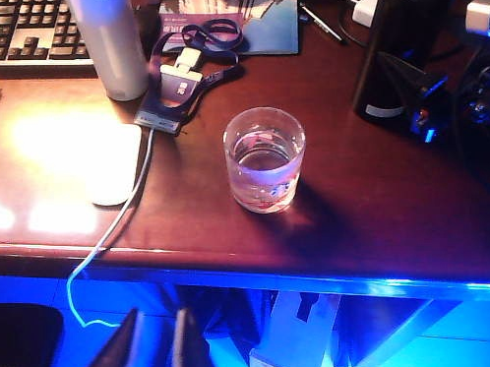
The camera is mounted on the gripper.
In this image, is the black thermos less than 20 centimetres from the tips of the fingers?
No.
How far does the white bottle lie from the point of view of this shot? Reply in plain English.
Close to 49 centimetres.
Relative to where the hand is now, is the white mouse left or right? Reply in plain English.
The white mouse? left.
Left or right: where is the white bottle relative to the jaws? Reply in plain English.
Left, judging by the image.
